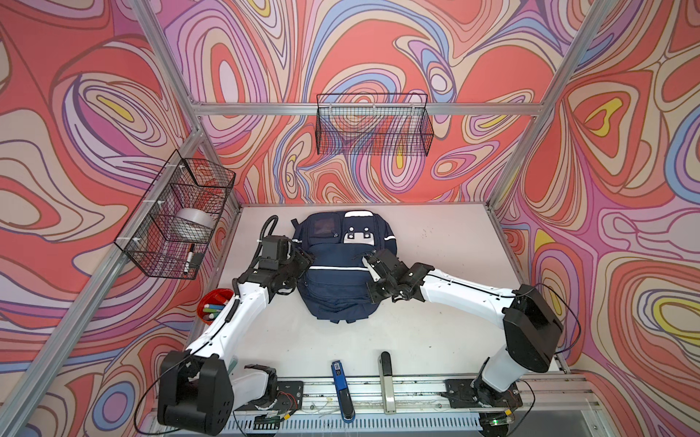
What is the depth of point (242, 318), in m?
0.493
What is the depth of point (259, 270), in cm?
60.6
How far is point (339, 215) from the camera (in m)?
1.080
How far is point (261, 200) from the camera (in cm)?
126.5
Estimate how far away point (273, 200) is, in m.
1.260
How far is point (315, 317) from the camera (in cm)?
88.1
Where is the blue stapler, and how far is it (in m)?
(340, 382), 0.740 m
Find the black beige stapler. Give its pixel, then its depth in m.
(385, 358), 0.762 m
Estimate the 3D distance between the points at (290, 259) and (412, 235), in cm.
56.6
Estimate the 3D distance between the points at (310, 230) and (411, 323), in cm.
49.3
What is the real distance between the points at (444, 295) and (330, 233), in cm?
54.5
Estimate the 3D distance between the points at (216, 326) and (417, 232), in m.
0.856
